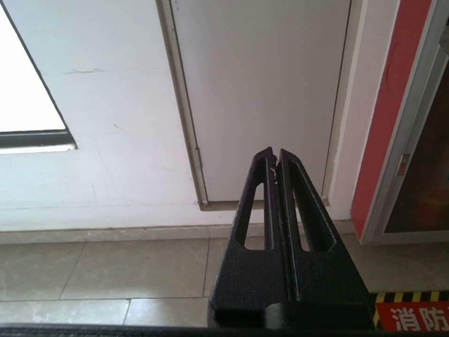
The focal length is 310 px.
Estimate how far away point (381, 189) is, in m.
1.01
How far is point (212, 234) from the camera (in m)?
1.45
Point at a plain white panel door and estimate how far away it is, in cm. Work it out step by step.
Location: (257, 94)
Endpoints: (189, 100), (335, 100)
Size in pixels = 335 - 189 = 146 px
True size: about 50.0 cm
Distance from the camera = focal length * true size / size in pixels = 310 * 50.0 / 146 = 106.2 cm
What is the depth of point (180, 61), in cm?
95.6
